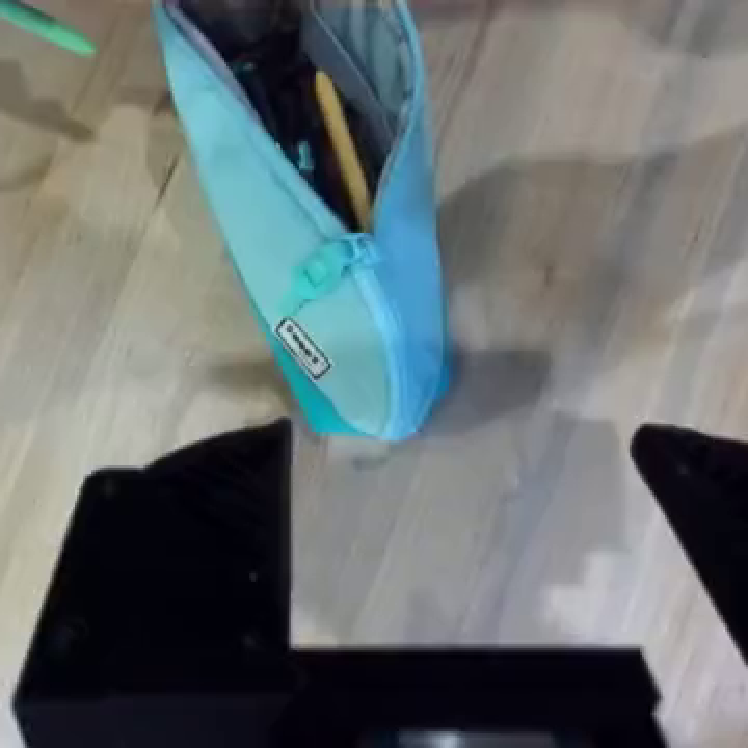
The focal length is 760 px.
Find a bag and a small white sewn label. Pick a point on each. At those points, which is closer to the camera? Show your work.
Bag: at (343, 283), depth ≈ 31.7 cm
Small white sewn label: at (302, 350), depth ≈ 35.8 cm
Comparison: 31.7 < 35.8
Closer: bag
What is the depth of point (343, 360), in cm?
34.5
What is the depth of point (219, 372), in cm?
40.6
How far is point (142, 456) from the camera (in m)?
0.407
